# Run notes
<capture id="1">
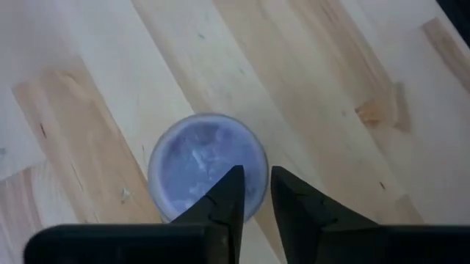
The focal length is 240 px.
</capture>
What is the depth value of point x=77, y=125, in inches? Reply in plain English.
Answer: It's 5.5 inches away.
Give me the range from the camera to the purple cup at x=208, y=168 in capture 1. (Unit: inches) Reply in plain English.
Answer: 4.3 inches from the camera.
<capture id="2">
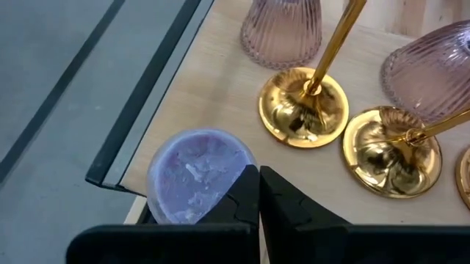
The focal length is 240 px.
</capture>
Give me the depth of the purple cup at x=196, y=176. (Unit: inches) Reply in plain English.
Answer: It's roughly 4.4 inches from the lens.
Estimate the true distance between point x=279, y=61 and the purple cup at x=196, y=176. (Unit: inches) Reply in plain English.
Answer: The distance is about 5.0 inches.
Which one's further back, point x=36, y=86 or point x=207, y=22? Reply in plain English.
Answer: Probably point x=36, y=86.
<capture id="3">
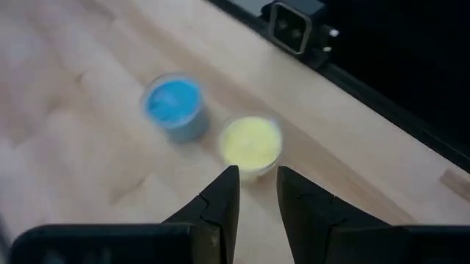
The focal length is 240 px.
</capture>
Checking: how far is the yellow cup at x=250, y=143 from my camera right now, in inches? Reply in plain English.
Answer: 7.2 inches, roughly.
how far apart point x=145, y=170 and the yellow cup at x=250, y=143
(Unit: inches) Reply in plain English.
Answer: 4.2 inches
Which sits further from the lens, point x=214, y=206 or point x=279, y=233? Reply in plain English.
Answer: Point x=279, y=233 is deeper.
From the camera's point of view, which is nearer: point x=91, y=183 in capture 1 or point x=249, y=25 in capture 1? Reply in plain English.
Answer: Point x=91, y=183 in capture 1 is nearer.
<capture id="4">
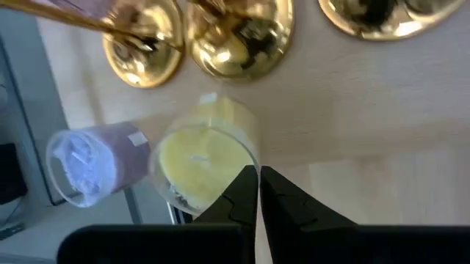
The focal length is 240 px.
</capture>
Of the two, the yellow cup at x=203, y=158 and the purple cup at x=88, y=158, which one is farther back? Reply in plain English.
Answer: The purple cup is the more distant one.
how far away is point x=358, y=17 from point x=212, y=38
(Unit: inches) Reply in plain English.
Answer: That's roughly 3.0 inches.
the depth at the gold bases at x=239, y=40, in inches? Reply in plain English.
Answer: Maybe 5.2 inches.
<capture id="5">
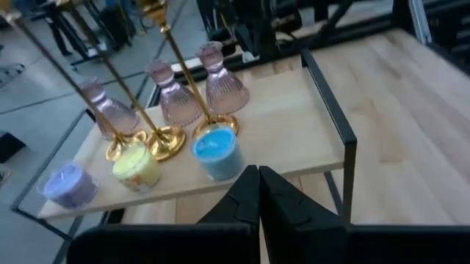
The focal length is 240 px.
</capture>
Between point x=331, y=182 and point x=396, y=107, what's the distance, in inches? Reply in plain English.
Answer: About 8.4 inches apart.
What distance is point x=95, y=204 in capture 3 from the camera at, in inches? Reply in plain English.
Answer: 8.3 inches.
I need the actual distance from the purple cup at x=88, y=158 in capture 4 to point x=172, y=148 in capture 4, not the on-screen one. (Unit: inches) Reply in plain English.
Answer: Straight line: 3.0 inches.
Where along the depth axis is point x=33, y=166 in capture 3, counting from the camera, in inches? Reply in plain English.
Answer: That's 9.0 inches.
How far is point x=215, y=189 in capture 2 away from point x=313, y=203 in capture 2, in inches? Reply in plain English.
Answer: Roughly 2.1 inches in a straight line.
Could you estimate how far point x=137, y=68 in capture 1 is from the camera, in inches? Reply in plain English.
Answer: Around 5.8 inches.
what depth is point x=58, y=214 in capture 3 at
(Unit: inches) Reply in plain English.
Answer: 8.2 inches, roughly.
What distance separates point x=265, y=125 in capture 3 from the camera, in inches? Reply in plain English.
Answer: It's 7.4 inches away.
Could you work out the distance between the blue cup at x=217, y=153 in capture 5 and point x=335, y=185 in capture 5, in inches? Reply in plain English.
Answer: About 9.1 inches, straight-line.
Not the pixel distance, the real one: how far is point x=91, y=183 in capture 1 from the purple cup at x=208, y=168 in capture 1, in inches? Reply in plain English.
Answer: It comes to 3.0 inches.
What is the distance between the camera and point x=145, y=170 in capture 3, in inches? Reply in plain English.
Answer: I'd say 8.7 inches.
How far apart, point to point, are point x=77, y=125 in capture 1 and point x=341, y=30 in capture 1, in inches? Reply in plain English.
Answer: 7.2 inches or so.
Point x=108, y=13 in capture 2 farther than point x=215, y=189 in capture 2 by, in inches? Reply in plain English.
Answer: Depth difference is 55.8 inches.
